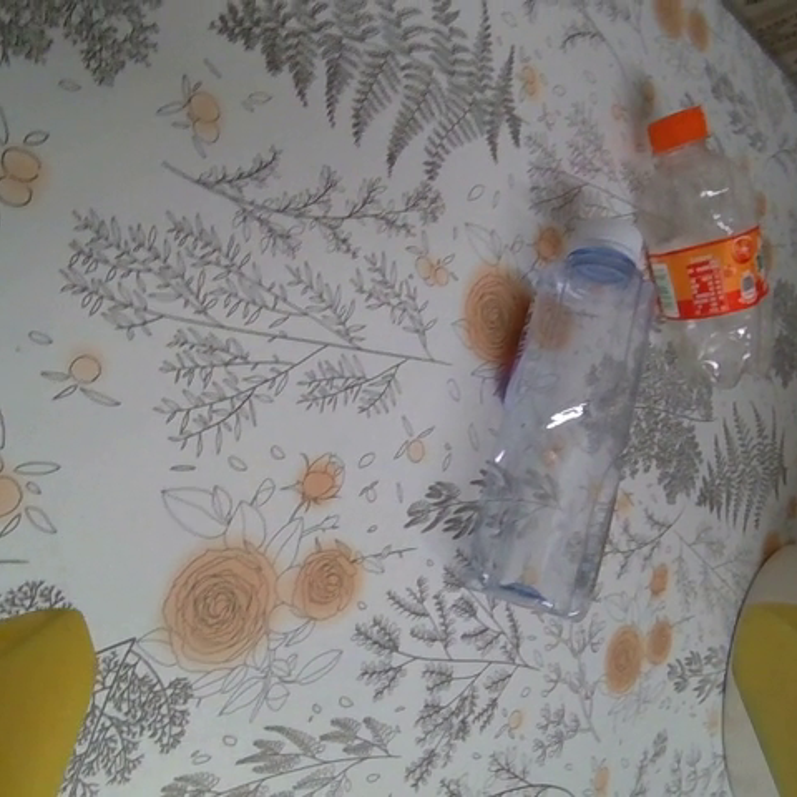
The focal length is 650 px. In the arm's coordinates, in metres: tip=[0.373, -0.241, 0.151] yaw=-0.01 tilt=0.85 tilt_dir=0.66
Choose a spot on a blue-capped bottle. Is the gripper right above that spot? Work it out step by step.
Blue-capped bottle: at (552, 474)
Where the gripper would land: (116, 528)
Error right in the image ≈ 0.154 m
Error up in the image ≈ 0.009 m
Image right, in the arm's axes = (cos(yaw), sin(yaw)) = (cos(-0.01), sin(-0.01)) = (1.000, -0.010)
Image up, in the arm's axes = (-sin(yaw), cos(yaw)) = (0.010, 1.000)
Move = error right * image right + error up * image up = 0.154 * (1.000, -0.010) + 0.009 * (0.010, 1.000) = (0.154, 0.007) m
Target = tip + move = (0.373, -0.241) + (0.154, 0.007) = (0.527, -0.234) m
Distance to move = sqrt(0.154^2 + 0.007^2) = 0.154 m
Lined up (within 0.02 m)? 0.154 >= 0.02, so no
